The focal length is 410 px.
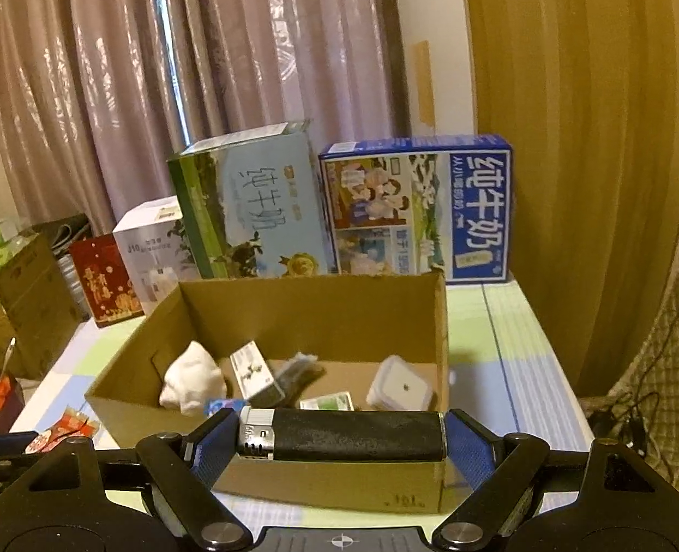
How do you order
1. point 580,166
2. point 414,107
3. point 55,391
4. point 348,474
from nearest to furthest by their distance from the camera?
point 348,474
point 55,391
point 580,166
point 414,107

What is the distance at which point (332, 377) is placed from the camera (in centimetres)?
49.5

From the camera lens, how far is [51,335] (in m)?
1.15

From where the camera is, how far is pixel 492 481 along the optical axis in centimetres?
6.8

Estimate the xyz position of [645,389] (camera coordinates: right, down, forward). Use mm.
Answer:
(652, 223, 662)

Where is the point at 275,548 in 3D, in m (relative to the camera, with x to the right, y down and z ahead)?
(-0.010, 0.040, 0.050)

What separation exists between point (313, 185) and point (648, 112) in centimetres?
63.9

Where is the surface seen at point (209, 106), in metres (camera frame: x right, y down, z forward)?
(-0.464, -0.617, 1.329)

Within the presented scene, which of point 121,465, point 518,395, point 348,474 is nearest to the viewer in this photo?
point 121,465

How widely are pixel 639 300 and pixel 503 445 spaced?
932 mm

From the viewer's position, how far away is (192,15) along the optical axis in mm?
1149

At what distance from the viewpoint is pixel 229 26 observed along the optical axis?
47.25 inches

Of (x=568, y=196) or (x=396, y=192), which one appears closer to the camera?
(x=396, y=192)

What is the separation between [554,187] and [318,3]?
1.07 m

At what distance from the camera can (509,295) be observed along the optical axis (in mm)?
596

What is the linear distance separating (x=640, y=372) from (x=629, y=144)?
1.602 ft

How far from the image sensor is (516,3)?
497 millimetres

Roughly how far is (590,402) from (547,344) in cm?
42.8

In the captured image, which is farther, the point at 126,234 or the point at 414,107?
the point at 414,107

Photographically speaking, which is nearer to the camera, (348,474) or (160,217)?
(348,474)

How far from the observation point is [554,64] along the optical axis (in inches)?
21.28

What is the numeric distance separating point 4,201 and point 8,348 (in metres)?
1.01

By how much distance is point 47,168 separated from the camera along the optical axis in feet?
4.83
